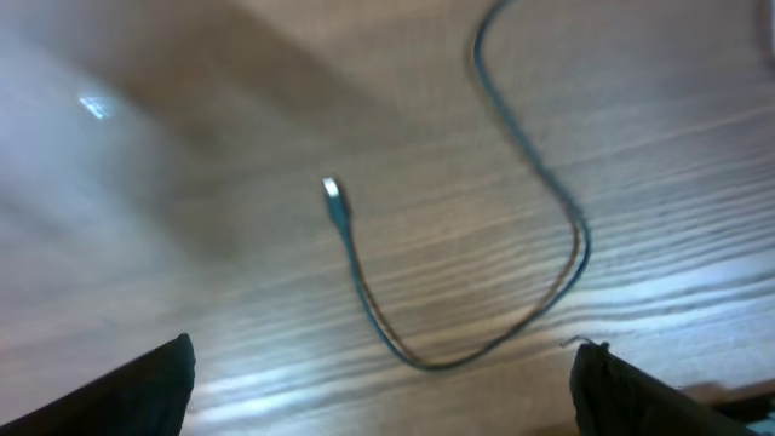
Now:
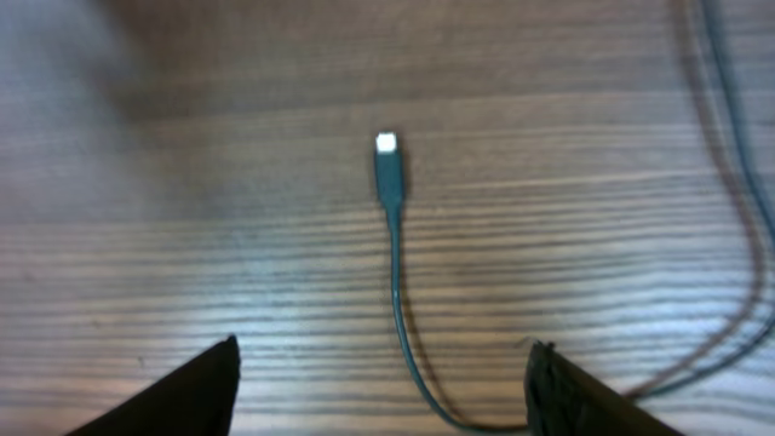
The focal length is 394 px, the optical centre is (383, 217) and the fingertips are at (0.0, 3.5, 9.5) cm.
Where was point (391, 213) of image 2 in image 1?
[342, 230]
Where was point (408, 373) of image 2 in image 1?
[378, 338]
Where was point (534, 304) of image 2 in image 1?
[446, 272]
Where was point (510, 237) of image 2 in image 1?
[421, 233]
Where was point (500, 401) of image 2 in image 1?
[444, 345]
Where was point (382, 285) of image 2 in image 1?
[347, 279]
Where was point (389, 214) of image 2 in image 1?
[342, 232]
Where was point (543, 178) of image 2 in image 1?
[430, 193]
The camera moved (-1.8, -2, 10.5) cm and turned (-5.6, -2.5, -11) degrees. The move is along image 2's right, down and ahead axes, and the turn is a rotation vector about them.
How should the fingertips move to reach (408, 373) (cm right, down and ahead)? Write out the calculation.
Match in image 1: (378, 338)
Lens distortion: small
Without the rotation = (378, 338) rotated by (5.6, 2.5, 11) degrees = (376, 296)
Disparity in y = 296 - 373 = -77 px
Pixels from centre = 296 - 217 = 79 px
Depth = (focal length * move down - pixels from centre * move ahead) / disparity = (394 * (-2) - 79 * 10.5) / (-77) = (-788 - 829.5) / (-77) = -1617.5 / (-77) = 21.0 cm
Right of the camera = (x - centre x) * depth / focal length = (408 - 383) * 21.0 / 394 = 1.3 cm
Down from the camera = (y - centre y) * depth / focal length = (373 - 217) * 21.0 / 394 = 8.3 cm
Offset = (right, down, depth) - fingertips = (1.3, 8.3, 21.0) - (0.0, 3.5, 9.5) = (1.3, 4.8, 11.5) cm
Between the fingers? no
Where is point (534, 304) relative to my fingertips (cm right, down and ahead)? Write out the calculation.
Match in image 1: (446, 272)
Lens distortion: small
Without the rotation = (446, 272) rotated by (5.6, 2.5, 11) degrees = (455, 246)
Disparity in x = 455 - 534 = -79 px
Pixels from centre = 455 - 383 = 72 px
Depth = (focal length * move right - pixels from centre * move ahead) / disparity = (394 * (-1.8) - 72 * 10.5) / (-79) = (-709.2 - 756) / (-79) = -1465.2 / (-79) = 18.5 cm
Right of the camera = (x - centre x) * depth / focal length = (534 - 383) * 18.5 / 394 = 7.1 cm
Down from the camera = (y - centre y) * depth / focal length = (304 - 217) * 18.5 / 394 = 4.1 cm
Offset = (right, down, depth) - fingertips = (7.1, 4.1, 18.5) - (0.0, 3.5, 9.5) = (7.1, 0.6, 9.0) cm
Between the fingers? no
